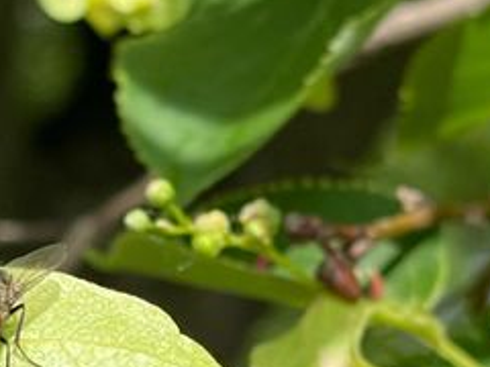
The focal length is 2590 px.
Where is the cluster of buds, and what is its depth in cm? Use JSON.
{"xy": [207, 223], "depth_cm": 19.0}
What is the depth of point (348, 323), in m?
0.196
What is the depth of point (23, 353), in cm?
15.5
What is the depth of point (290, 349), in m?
0.198
